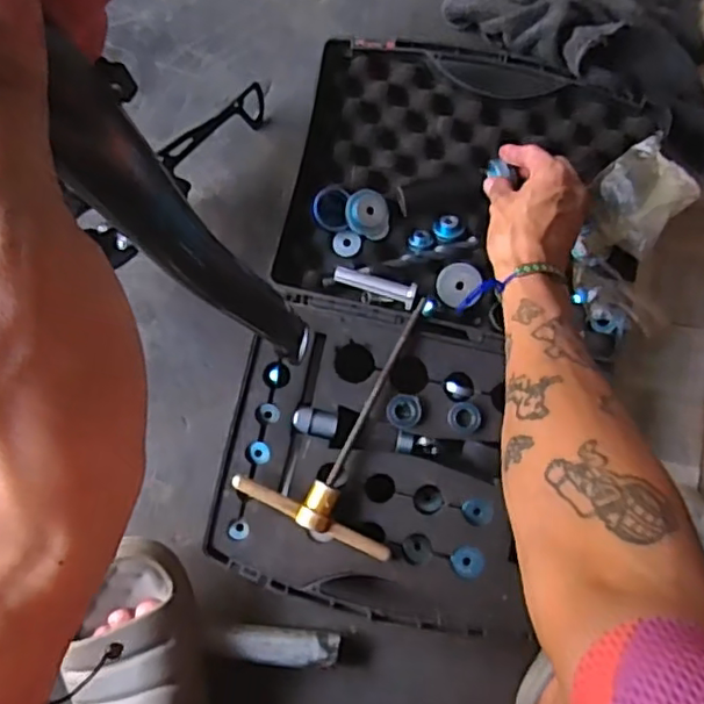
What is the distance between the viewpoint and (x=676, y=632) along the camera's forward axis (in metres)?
0.271

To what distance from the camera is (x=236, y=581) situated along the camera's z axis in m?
0.666

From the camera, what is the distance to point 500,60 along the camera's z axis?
642mm

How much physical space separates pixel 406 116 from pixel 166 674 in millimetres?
548

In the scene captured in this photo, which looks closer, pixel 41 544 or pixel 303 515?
pixel 41 544

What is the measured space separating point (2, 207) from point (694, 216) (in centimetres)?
68.8

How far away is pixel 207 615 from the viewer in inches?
25.87

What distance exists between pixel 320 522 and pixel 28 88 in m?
0.500

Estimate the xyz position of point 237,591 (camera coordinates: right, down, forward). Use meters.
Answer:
(-0.110, 0.230, 0.662)

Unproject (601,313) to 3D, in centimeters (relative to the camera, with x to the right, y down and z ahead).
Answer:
(22.9, -3.6, 63.4)

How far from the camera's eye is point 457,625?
2.042 ft

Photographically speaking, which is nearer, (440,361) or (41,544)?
(41,544)

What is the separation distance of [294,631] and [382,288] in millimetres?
331

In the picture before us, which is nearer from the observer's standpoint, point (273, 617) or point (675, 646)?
point (675, 646)

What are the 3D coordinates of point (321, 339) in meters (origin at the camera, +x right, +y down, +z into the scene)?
(-0.029, -0.011, 0.641)

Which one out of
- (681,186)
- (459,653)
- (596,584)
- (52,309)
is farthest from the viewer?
(459,653)

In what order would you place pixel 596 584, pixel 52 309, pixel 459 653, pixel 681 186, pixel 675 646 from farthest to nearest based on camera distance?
pixel 459 653 > pixel 681 186 > pixel 596 584 > pixel 675 646 > pixel 52 309

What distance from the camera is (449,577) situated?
0.621m

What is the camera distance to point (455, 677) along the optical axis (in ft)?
2.160

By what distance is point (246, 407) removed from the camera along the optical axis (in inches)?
25.19

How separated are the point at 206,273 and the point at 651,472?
23.7cm

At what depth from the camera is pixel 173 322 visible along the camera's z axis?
2.255 feet

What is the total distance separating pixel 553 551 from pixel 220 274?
0.698ft
